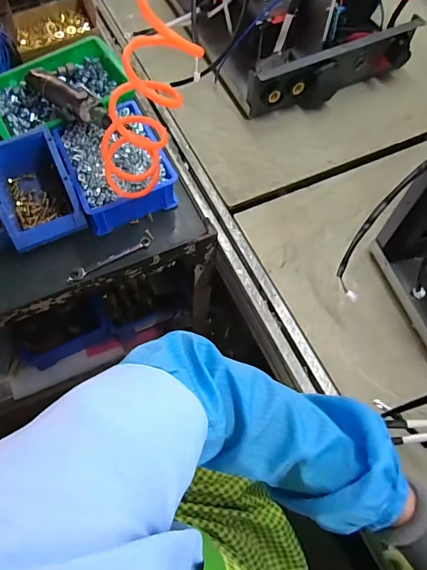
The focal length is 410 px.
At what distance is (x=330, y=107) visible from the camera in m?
0.789

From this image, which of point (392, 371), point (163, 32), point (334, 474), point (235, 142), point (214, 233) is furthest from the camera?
point (235, 142)

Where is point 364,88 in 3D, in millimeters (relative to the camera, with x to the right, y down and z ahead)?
(280, -374, 821)

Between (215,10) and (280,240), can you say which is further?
(215,10)

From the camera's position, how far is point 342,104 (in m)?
0.788

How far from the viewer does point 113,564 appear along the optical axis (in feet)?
0.533

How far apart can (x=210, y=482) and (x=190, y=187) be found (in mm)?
458

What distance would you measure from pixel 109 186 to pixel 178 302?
435mm

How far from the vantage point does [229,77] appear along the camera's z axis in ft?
2.602

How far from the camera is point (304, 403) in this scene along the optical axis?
0.364 metres

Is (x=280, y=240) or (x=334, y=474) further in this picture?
(x=280, y=240)

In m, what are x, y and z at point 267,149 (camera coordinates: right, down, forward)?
(0.090, -0.240, 0.738)

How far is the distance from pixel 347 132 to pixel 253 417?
604 millimetres

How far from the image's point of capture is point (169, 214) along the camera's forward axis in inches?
25.90

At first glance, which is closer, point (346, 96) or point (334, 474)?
point (334, 474)

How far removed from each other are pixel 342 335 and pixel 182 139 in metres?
0.439

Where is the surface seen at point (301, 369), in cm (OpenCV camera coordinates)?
(11.3, 11.2, 56.1)

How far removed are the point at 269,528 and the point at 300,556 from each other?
0.073m

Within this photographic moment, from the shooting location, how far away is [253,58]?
796 mm

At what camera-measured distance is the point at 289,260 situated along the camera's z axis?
0.634m

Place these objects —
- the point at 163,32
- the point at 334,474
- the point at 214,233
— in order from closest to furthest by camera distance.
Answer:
the point at 334,474 → the point at 163,32 → the point at 214,233

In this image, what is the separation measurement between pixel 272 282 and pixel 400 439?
0.821 ft

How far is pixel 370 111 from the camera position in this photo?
0.793m
